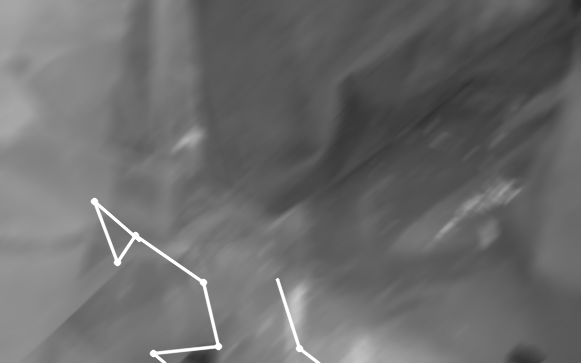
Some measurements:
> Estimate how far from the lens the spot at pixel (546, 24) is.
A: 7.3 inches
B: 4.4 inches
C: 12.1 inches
B
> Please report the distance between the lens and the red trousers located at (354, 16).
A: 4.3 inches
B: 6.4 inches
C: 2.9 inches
B
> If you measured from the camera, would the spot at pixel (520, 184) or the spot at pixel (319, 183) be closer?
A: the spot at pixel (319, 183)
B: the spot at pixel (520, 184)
B
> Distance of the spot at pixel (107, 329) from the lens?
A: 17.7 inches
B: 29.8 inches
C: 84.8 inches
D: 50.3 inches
A
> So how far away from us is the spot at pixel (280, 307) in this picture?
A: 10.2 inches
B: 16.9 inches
A
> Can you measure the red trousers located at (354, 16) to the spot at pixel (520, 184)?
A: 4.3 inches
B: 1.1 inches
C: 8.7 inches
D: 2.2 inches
A
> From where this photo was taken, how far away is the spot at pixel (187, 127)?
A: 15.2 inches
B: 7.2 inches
A
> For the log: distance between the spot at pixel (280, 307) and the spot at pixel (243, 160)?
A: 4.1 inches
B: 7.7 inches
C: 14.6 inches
A
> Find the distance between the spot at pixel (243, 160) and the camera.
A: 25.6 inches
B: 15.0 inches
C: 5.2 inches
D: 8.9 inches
D
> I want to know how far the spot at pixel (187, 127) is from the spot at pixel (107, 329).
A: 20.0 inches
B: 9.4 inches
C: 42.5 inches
B
